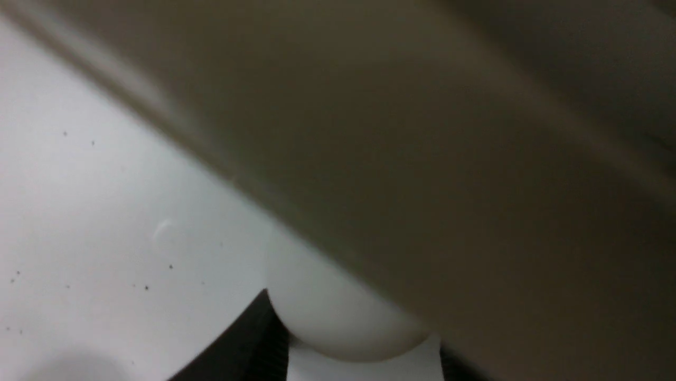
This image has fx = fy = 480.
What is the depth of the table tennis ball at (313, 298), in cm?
11.0
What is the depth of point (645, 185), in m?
0.114
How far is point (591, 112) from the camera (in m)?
0.113
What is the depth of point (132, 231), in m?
0.122
